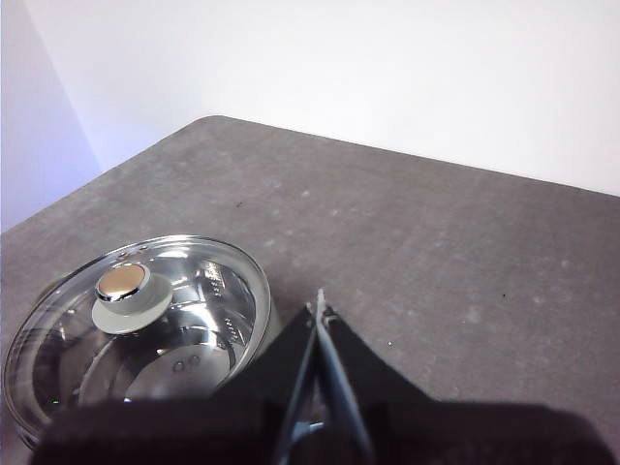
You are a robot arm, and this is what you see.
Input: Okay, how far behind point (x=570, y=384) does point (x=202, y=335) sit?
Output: Roughly 0.074 m
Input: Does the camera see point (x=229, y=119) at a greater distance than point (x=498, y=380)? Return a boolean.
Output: True
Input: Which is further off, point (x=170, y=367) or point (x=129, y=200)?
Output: Point (x=129, y=200)
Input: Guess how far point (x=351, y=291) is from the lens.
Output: Roughly 0.591 m
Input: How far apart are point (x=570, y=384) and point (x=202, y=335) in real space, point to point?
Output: Roughly 0.411 m
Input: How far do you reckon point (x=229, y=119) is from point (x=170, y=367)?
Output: Roughly 0.702 m
